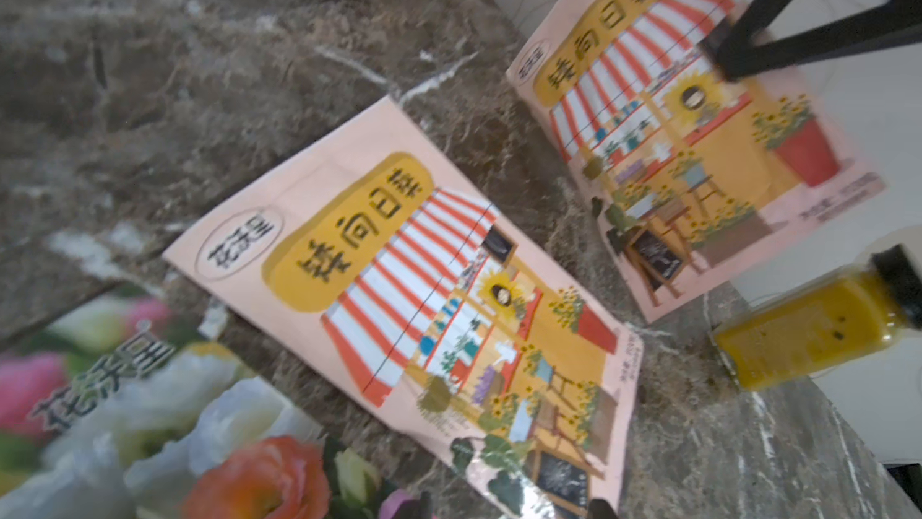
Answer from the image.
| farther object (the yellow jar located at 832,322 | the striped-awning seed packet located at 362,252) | yellow jar |
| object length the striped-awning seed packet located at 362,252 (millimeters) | 174 |
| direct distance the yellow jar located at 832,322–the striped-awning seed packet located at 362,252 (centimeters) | 24.6 |
